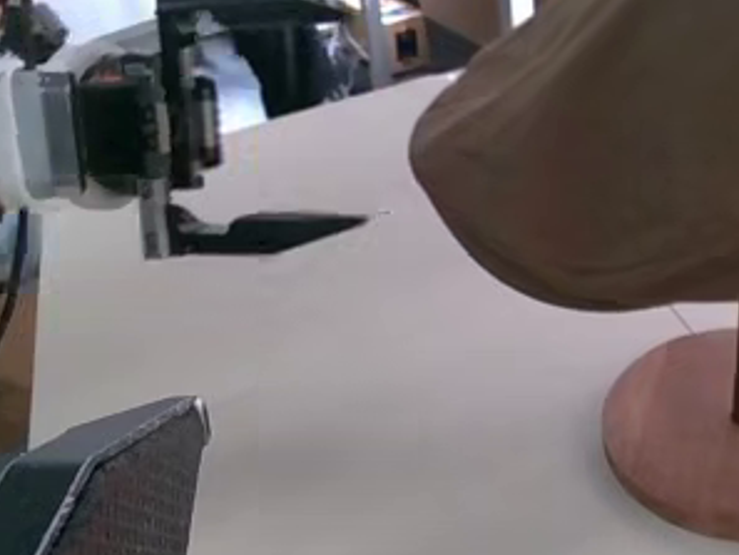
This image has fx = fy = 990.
Operator: distance camera point column 304, row 26
Robot: 41.7 cm
Operator: depth of point column 195, row 364
Robot: 60.4 cm
Operator: Estimate how far point column 608, row 275 lies from point column 546, row 541 in the physical scene.
Robot: 15.5 cm
Operator: Depth estimate for point column 439, row 123, please.
Robot: 39.8 cm
Operator: Distance of point column 608, row 275 from the lens?
Robot: 35.0 cm
Operator: Need the farther of point column 546, row 541 and point column 170, row 364 from the camera.
Robot: Point column 170, row 364
